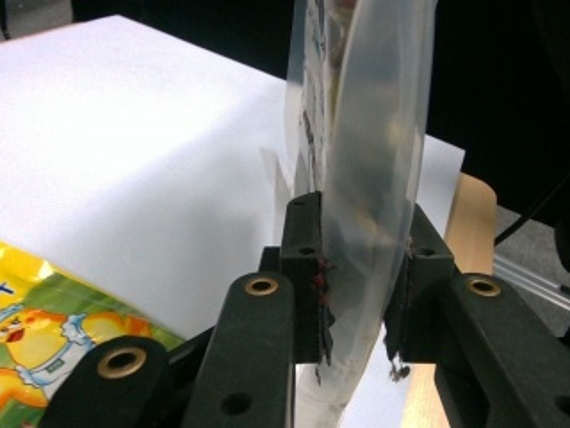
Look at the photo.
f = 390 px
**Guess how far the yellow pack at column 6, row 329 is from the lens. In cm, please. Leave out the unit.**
19.6

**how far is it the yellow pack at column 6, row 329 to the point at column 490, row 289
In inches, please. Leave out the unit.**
8.6

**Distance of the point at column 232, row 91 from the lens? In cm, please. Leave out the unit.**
44.7

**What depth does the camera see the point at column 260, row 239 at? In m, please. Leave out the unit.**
0.292

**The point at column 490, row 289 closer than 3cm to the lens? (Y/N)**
N

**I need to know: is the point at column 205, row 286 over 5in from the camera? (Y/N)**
Y

